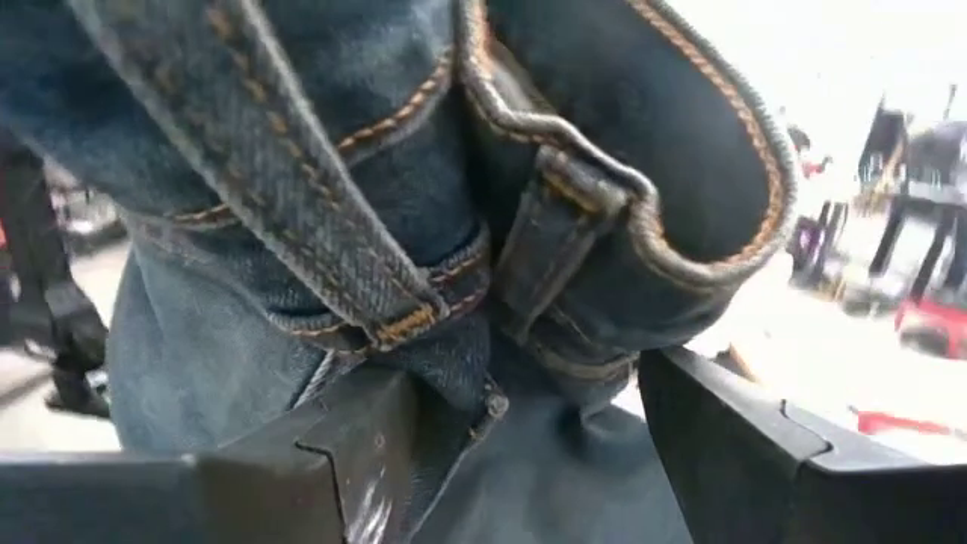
Prompt: Is the dark denim at column 334, row 206 found on the right side of the jaws from the camera's view? Answer yes or no.
Response: No.

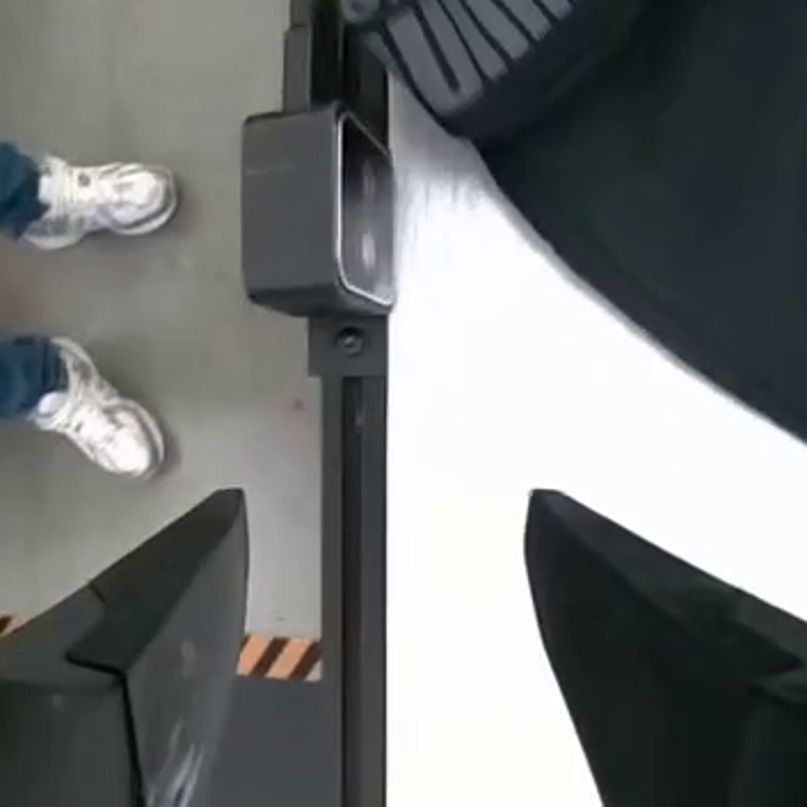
Prompt: Is the black garment at column 778, row 174 found on the right side of the jaws from the camera's view? Answer yes or no.
Response: Yes.

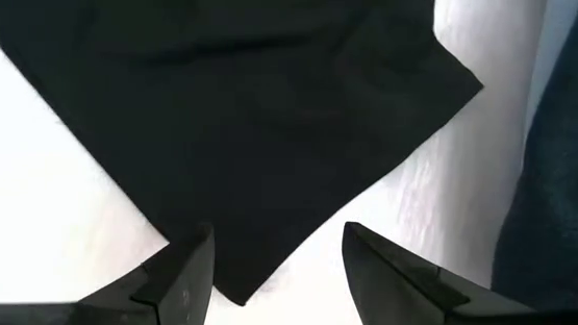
Prompt: Is the black garment at column 246, row 100 found on the right side of the jaws from the camera's view? Answer yes or no.
Response: No.

